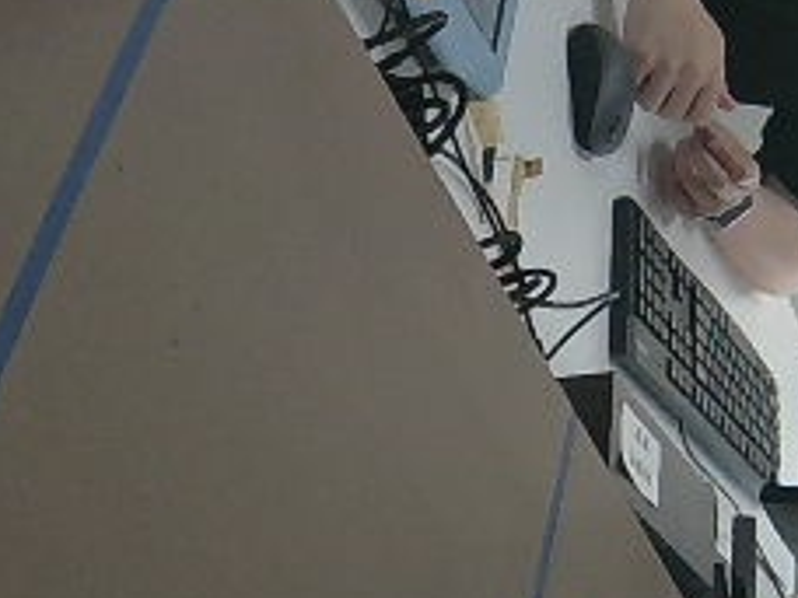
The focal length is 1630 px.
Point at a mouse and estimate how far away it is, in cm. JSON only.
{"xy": [603, 68], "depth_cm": 126.8}
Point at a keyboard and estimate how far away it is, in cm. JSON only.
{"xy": [673, 333], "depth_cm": 139.0}
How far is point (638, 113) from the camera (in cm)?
141.7
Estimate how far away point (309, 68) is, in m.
0.69
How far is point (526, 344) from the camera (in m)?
0.87
